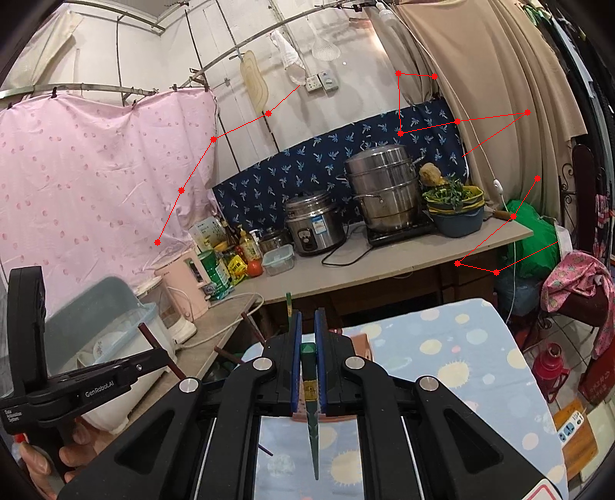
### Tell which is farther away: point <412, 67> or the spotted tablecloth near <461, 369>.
point <412, 67>

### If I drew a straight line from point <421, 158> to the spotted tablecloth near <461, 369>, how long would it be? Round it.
about 1.03 metres

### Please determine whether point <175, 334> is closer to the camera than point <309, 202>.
yes

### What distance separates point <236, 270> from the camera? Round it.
about 1.17 metres

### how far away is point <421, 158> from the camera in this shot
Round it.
about 1.03 metres

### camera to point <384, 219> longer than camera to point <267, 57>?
no

